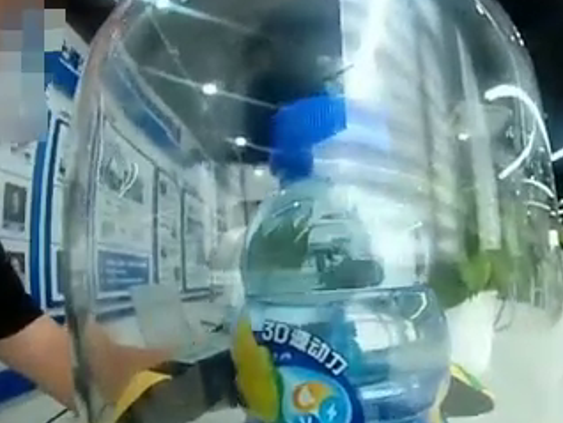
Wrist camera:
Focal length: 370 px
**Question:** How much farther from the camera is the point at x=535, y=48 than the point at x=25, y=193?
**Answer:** roughly 2.6 ft

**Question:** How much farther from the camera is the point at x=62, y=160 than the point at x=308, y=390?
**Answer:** roughly 6.4 ft

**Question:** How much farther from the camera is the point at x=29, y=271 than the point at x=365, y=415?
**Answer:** roughly 5.2 ft

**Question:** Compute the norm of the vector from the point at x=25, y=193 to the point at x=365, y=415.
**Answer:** roughly 7.0 ft

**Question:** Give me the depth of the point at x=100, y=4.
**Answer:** roughly 7.3 ft

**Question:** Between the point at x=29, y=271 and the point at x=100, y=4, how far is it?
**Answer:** roughly 6.3 ft

